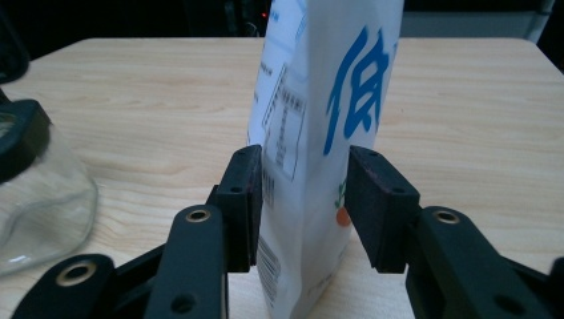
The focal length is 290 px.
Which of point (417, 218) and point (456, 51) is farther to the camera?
point (456, 51)

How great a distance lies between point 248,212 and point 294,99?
3.6 cm

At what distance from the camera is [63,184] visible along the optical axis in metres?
0.243

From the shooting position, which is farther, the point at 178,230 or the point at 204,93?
the point at 204,93

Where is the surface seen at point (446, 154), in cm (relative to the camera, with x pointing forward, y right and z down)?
(22.5, 12.9, -0.3)

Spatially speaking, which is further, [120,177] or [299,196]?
[120,177]

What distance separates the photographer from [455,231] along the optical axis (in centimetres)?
6.3

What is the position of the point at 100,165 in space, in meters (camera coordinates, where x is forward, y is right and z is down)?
(0.262, -0.165, 0.006)

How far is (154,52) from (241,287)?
470mm

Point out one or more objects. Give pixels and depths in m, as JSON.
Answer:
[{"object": "bag", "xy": [313, 133], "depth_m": 0.089}, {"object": "jar", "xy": [32, 200], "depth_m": 0.233}]

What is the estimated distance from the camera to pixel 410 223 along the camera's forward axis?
73 millimetres

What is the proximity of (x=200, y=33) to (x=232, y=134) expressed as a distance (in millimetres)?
1386

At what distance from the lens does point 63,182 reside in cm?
24.3

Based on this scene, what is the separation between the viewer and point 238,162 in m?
0.091

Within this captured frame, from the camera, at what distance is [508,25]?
124.7 cm

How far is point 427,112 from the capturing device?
273mm

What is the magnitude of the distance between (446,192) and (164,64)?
0.425 meters

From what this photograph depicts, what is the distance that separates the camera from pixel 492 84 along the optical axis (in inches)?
11.80
